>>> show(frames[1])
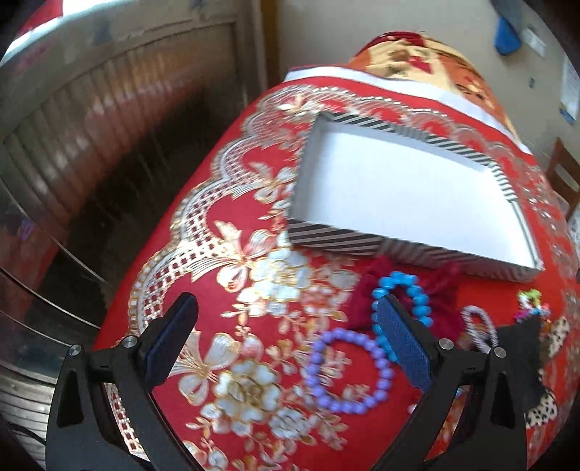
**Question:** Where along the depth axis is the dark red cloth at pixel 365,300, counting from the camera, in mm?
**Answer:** 161 mm

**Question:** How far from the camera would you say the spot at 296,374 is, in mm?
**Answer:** 142 mm

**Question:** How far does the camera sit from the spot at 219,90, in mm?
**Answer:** 460 mm

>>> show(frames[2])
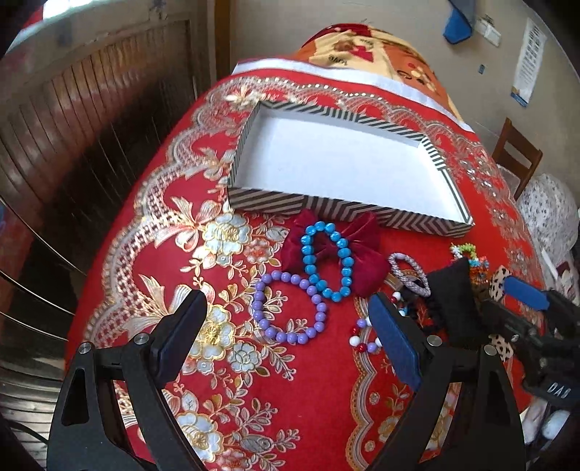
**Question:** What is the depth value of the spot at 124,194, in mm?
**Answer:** 370 mm

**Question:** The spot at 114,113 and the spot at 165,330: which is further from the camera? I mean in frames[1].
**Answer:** the spot at 114,113

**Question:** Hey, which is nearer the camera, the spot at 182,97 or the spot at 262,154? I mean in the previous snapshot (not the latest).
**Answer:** the spot at 262,154

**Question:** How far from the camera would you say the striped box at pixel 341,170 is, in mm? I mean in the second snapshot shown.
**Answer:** 298 mm

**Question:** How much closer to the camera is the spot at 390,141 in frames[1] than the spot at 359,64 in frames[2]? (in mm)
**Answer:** 129 mm

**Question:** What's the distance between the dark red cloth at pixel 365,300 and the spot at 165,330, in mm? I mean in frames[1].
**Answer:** 140 mm

